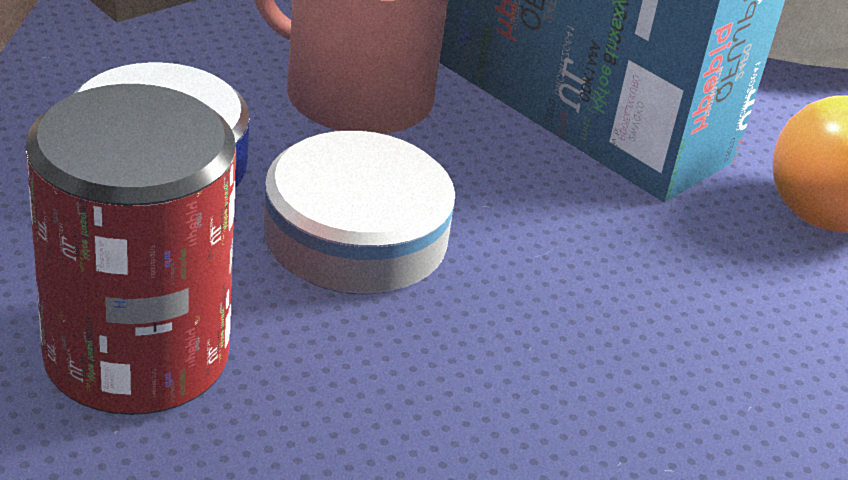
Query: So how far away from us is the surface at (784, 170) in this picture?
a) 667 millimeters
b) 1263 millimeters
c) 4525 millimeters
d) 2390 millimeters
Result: a
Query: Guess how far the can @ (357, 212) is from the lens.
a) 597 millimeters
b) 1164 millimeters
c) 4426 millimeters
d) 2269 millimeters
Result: a
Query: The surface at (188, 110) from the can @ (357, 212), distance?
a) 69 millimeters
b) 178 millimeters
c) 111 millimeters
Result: c
